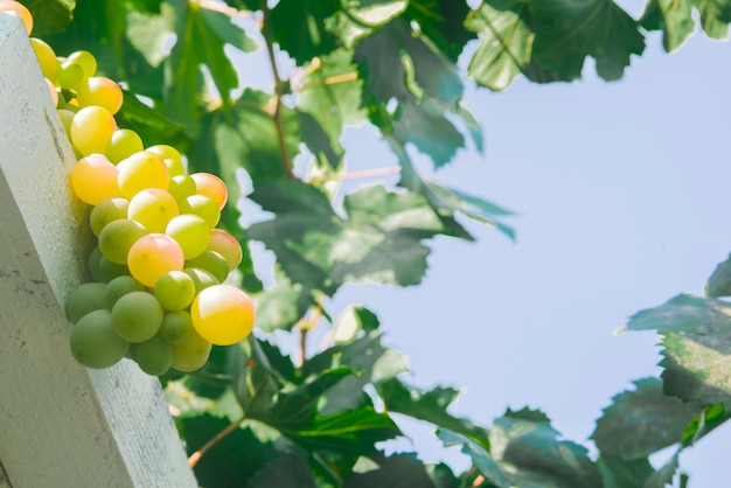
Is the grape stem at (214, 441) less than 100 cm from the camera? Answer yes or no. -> Yes.
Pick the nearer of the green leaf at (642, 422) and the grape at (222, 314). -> The grape.
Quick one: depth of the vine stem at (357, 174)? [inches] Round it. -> 37 in.
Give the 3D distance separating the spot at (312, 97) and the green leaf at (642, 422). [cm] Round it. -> 35 cm.
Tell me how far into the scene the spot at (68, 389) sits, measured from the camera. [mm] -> 495 mm.
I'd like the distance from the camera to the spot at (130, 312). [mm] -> 458 mm.
